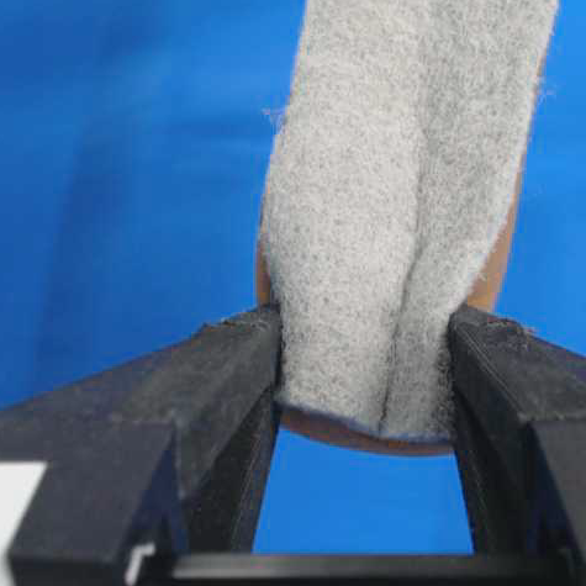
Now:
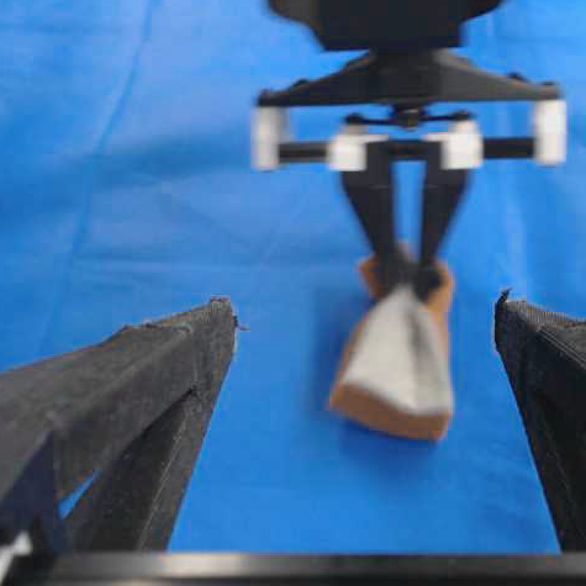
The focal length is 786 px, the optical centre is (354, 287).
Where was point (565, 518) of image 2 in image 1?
on the gripper
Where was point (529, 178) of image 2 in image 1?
out of view
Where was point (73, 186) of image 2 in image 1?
[135, 27]
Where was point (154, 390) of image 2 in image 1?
on the gripper
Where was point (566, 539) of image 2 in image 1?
on the gripper
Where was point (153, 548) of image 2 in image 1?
on the gripper
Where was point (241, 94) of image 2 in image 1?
out of view
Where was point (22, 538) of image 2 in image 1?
on the gripper
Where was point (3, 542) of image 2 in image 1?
on the gripper
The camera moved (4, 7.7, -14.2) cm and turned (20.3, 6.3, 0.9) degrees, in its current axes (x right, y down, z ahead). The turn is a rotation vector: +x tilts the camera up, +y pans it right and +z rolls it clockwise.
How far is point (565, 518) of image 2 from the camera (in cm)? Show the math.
Same point in image 1: it moves with the camera, so can't triangulate
Estimated depth: about 12.7 cm
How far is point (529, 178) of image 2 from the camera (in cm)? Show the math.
Same point in image 1: out of view, so can't triangulate
Estimated depth: about 50.7 cm
